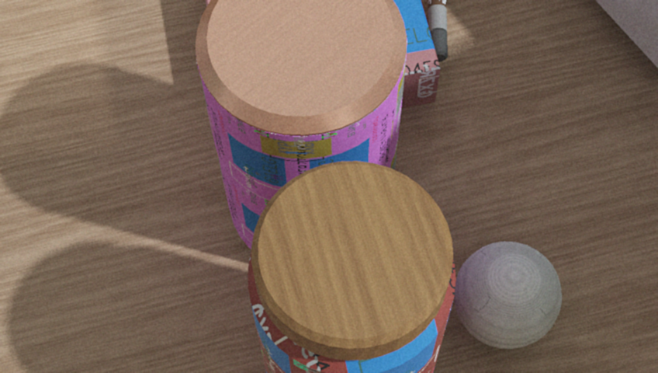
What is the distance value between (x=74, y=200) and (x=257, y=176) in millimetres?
120

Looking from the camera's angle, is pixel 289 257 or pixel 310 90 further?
pixel 310 90

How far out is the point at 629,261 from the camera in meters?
0.43

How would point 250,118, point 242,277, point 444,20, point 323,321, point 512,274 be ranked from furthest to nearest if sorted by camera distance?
point 444,20, point 242,277, point 512,274, point 250,118, point 323,321

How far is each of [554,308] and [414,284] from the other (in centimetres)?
11.6

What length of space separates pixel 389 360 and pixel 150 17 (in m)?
0.24

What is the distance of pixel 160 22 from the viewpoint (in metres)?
0.48

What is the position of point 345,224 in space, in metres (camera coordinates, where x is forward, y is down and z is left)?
(0.303, 0.010, -0.005)

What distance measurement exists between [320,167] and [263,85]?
0.03 metres

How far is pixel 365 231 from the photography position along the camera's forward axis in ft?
0.99

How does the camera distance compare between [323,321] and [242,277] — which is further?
[242,277]

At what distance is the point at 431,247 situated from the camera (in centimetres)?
30.0

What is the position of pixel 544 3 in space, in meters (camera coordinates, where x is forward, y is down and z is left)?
(0.486, -0.082, -0.096)

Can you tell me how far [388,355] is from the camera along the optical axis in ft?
1.00

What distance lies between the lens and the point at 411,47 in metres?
0.44

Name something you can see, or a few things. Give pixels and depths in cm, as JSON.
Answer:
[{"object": "can", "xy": [298, 91], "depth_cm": 32.6}]

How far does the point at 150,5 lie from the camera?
488 millimetres

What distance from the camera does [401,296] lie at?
0.29 meters
